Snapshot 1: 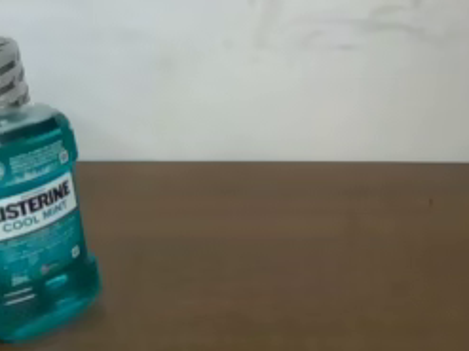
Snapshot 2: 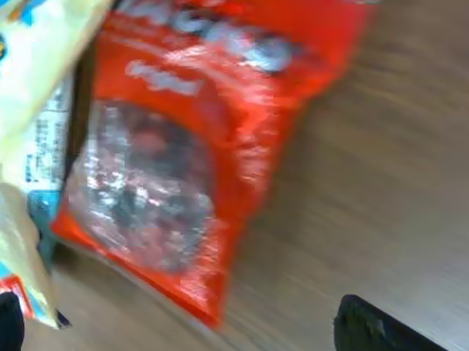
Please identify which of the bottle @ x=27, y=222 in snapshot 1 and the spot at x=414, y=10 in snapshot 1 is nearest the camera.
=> bottle @ x=27, y=222 in snapshot 1
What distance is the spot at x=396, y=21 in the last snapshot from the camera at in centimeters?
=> 16
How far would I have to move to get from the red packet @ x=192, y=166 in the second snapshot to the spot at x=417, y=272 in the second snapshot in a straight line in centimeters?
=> 11
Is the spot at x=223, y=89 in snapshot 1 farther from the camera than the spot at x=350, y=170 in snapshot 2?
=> yes
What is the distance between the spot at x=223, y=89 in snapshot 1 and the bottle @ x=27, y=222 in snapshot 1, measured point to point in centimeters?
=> 32
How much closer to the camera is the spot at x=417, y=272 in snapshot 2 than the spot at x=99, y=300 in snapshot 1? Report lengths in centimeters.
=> 24
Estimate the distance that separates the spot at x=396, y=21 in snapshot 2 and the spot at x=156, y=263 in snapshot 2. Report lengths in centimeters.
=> 15
